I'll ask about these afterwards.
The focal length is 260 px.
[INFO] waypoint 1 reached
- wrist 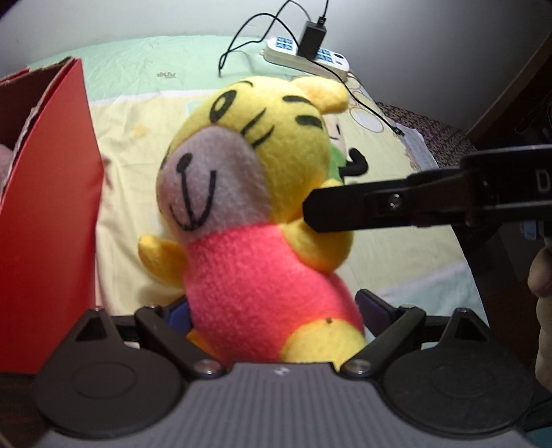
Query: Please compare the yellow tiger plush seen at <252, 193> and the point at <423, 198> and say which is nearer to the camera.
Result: The point at <423, 198>.
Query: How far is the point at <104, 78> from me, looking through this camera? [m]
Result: 0.276m.
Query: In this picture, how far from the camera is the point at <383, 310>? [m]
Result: 0.107m.
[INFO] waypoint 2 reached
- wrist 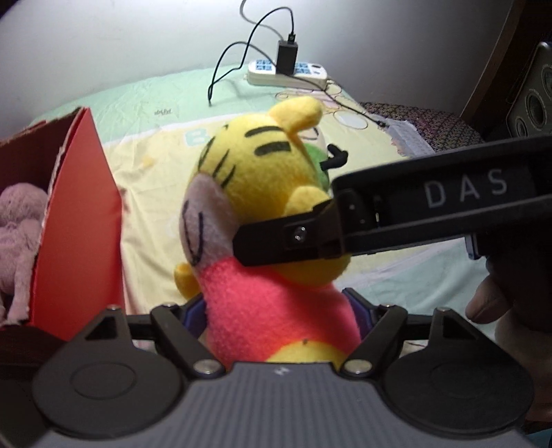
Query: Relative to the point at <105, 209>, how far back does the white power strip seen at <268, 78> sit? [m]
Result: 0.257m.
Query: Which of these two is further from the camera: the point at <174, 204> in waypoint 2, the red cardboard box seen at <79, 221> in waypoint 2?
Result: The point at <174, 204> in waypoint 2.
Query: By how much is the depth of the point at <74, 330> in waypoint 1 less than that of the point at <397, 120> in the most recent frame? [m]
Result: 0.677m.
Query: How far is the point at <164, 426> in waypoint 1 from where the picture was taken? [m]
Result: 0.035m.
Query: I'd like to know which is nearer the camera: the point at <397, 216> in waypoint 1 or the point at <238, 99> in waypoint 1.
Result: The point at <397, 216> in waypoint 1.
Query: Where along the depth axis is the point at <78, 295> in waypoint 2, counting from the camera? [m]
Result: 0.119m.
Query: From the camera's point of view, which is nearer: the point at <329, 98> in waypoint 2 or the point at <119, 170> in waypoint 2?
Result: The point at <119, 170> in waypoint 2.
